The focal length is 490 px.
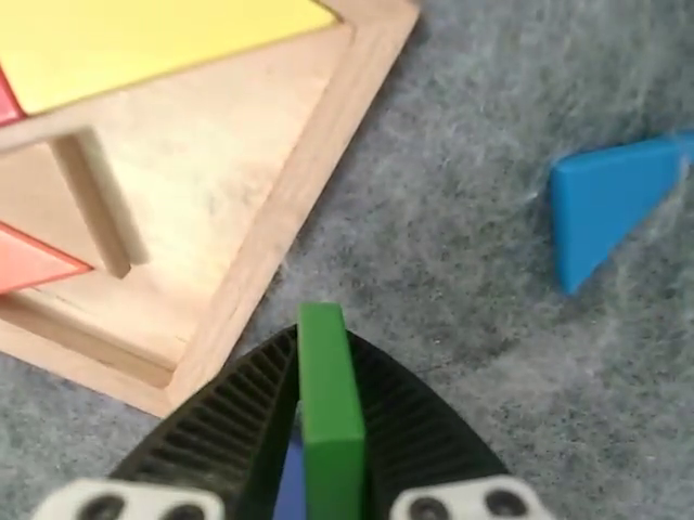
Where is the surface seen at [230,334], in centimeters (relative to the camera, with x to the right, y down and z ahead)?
(-3.0, 2.1, 13.1)

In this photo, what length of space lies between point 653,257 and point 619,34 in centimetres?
5.8

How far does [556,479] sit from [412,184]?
11.1 centimetres

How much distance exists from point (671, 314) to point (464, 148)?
0.078 m

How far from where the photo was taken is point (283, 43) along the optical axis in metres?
0.109

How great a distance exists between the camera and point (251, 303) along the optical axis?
12.9cm

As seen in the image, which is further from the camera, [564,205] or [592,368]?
[592,368]

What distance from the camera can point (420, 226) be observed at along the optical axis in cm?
12.9

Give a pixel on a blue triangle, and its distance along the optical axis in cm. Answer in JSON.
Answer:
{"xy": [607, 199], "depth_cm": 11.8}

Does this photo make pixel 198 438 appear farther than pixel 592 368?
No

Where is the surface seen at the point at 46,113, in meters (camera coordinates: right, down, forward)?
(-0.068, -0.033, 0.113)

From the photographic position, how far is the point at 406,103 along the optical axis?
0.387ft

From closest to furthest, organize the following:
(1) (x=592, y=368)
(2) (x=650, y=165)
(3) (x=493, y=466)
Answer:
(3) (x=493, y=466)
(2) (x=650, y=165)
(1) (x=592, y=368)

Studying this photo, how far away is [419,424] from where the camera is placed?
0.094 m

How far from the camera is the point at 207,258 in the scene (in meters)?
0.129

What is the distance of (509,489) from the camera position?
0.074 m

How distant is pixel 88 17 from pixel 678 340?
173mm

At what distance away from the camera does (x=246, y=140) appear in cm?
11.7
